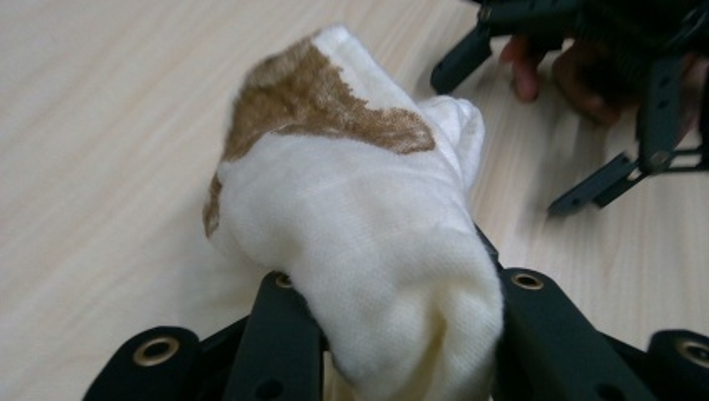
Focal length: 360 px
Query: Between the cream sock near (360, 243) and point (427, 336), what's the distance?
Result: 0.8 in
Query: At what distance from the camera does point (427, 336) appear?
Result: 2.7 in
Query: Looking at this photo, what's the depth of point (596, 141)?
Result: 8.9 in
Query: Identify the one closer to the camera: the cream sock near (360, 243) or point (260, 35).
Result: The cream sock near (360, 243)
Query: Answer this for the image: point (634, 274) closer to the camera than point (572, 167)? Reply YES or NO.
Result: YES
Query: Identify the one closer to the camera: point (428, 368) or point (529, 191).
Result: Point (428, 368)
